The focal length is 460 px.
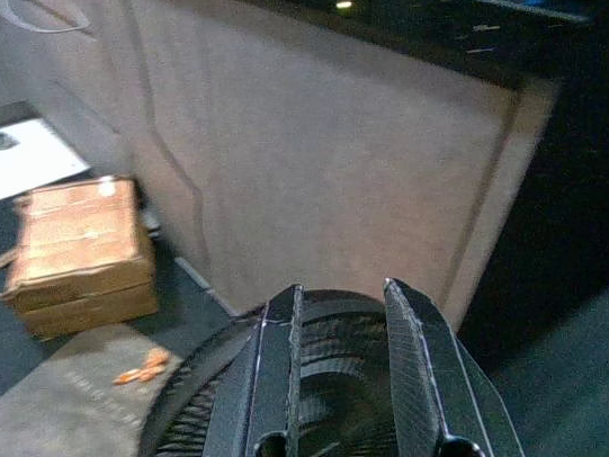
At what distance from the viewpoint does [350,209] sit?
0.61 metres

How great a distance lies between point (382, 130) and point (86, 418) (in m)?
0.81

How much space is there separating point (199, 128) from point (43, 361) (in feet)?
2.04

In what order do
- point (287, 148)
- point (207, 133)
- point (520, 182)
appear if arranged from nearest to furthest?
point (520, 182)
point (287, 148)
point (207, 133)

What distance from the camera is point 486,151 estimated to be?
43.0cm

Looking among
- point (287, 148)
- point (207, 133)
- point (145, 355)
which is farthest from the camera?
point (145, 355)

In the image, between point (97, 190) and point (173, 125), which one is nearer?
point (173, 125)

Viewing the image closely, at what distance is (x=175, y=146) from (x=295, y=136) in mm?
391

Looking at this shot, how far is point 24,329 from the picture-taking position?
3.376 ft

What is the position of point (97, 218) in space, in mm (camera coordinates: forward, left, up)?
(1050, 480, 22)

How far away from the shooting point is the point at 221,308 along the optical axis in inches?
44.01

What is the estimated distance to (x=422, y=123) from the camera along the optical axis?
0.47 m

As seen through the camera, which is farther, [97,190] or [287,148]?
[97,190]

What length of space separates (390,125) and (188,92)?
0.44 meters

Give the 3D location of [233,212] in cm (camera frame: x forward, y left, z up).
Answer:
(87.0, 13.4, 3.0)

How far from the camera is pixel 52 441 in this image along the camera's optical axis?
854 mm

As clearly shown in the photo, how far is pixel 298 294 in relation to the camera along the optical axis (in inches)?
4.09

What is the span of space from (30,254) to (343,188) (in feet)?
2.45

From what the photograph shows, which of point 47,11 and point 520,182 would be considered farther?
point 47,11

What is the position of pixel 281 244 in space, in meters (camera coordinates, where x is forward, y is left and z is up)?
(0.789, 0.039, -0.028)

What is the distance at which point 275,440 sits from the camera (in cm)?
6.5

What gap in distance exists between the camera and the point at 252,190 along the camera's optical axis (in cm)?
78.3

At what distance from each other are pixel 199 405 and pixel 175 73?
0.61 meters
